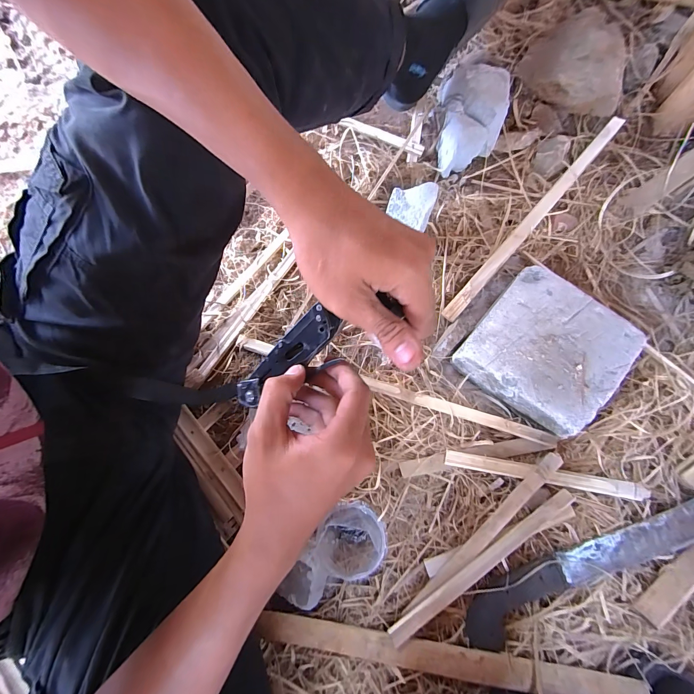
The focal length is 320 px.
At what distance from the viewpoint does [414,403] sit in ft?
1.682

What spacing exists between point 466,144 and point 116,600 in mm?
815

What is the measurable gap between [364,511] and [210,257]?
0.371 m

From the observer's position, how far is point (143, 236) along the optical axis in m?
0.285

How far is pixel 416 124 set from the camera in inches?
25.08

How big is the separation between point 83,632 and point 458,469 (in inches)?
18.23

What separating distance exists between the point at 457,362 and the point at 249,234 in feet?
1.474

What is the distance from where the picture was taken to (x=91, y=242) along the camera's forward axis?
282mm

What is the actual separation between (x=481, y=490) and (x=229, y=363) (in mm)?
439

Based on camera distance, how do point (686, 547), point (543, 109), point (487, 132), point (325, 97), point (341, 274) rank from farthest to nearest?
point (543, 109) > point (487, 132) > point (686, 547) > point (325, 97) > point (341, 274)

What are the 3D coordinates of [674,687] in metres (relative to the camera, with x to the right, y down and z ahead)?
(0.409, 0.426, 0.404)

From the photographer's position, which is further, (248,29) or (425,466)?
(425,466)

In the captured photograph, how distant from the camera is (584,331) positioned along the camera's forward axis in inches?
19.14

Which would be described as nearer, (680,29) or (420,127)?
(420,127)

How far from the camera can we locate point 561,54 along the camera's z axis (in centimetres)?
60.4

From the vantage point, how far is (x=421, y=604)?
1.343ft

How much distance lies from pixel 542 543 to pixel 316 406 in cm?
39.9

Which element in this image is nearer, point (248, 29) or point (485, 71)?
point (248, 29)

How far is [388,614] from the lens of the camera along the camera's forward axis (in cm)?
43.0

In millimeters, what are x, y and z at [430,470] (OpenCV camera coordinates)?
(125, 185, 485)

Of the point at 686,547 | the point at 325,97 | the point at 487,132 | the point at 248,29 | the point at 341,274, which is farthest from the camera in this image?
the point at 487,132

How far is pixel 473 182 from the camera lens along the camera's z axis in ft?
2.103

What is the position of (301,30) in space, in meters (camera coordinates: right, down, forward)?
(-0.042, -0.291, 0.298)
